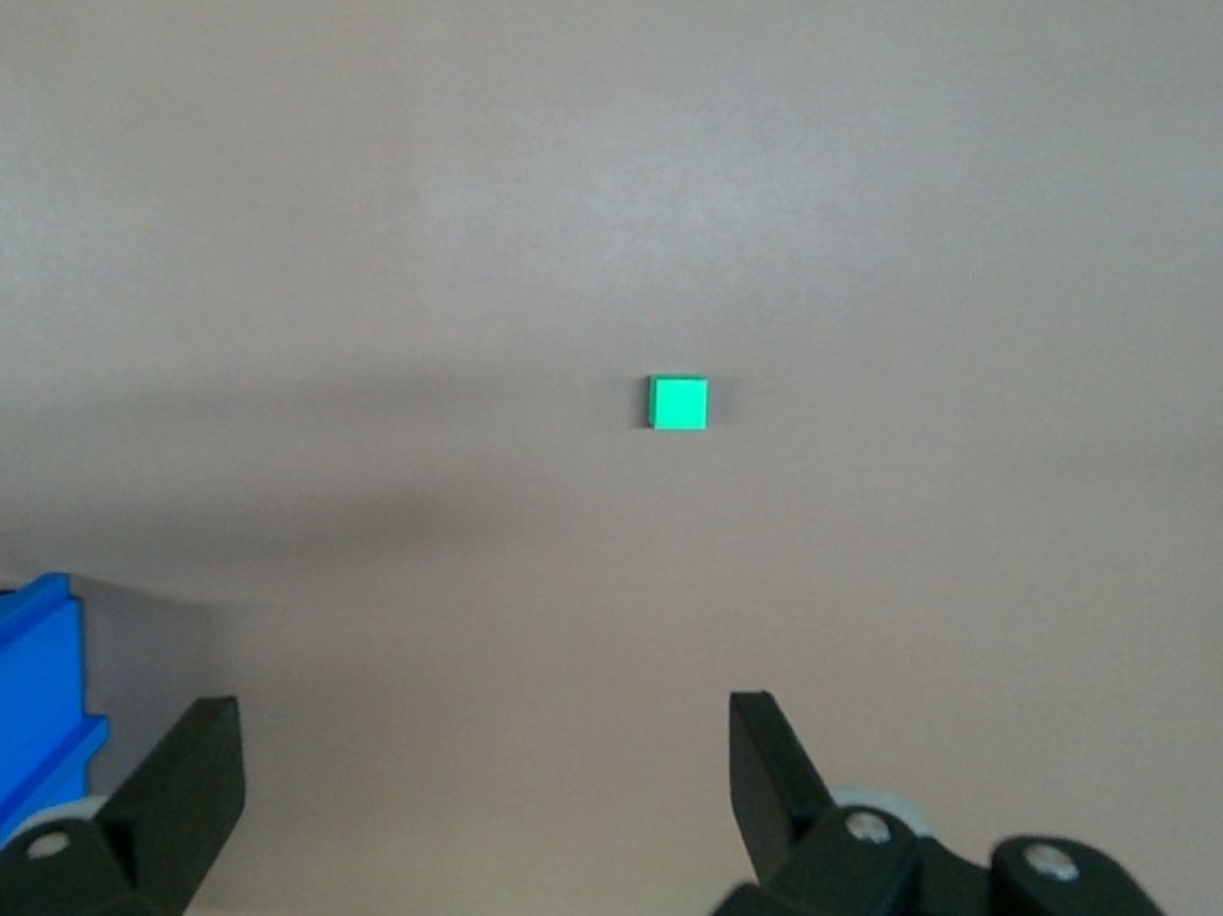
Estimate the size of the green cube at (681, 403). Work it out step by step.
Physical size ≈ 4.0 cm
Opposite edges: (651, 403), (709, 403)
Size in pixels = 709 − 651 = 58 px
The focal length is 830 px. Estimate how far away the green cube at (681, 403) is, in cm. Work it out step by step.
Distance from the camera = focal length × physical size ÷ size in pixels = 830 × 4.0 ÷ 58 = 57.2 cm
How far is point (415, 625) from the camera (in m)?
0.640
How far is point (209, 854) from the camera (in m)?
0.133
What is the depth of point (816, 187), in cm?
58.9
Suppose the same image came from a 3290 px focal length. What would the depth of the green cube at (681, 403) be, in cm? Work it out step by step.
Distance from the camera = focal length × physical size ÷ size in pixels = 3290 × 4.0 ÷ 58 = 226.9 cm
